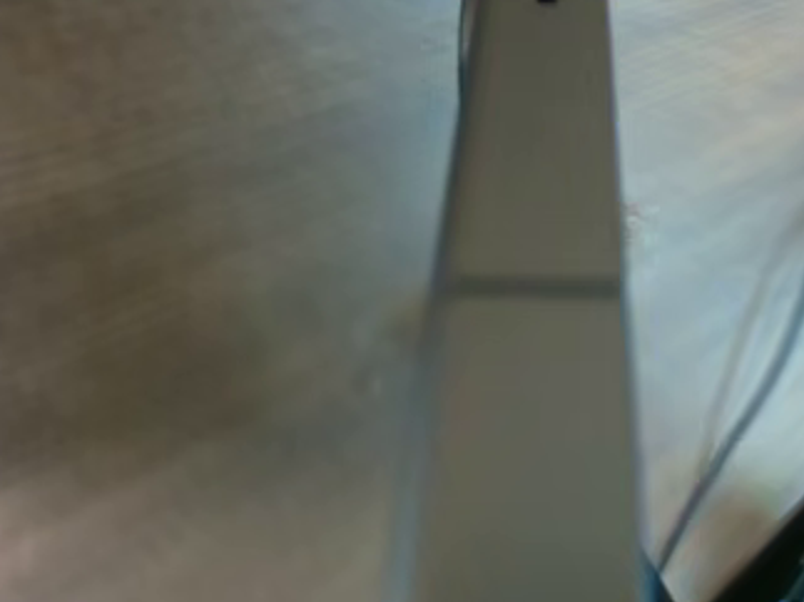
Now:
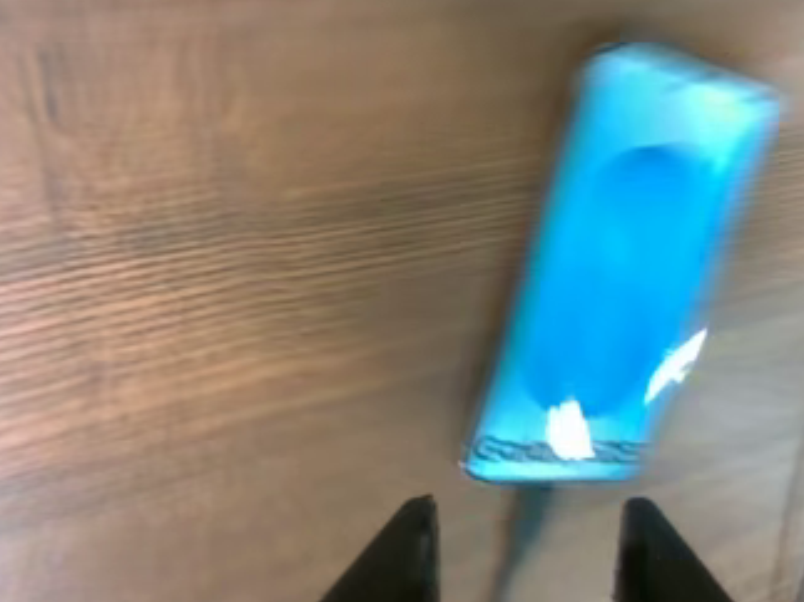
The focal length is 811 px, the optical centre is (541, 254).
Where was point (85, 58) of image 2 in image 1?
out of view
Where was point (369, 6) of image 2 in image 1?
out of view
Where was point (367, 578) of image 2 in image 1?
on the gripper
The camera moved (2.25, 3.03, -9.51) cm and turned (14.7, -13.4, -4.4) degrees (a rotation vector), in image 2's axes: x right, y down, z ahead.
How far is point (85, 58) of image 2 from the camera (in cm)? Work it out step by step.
Same point in image 1: out of view, so can't triangulate
Depth by eye ~ 17.4 cm
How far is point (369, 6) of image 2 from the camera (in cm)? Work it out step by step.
Same point in image 1: out of view, so can't triangulate
Depth by eye ~ 20.1 cm
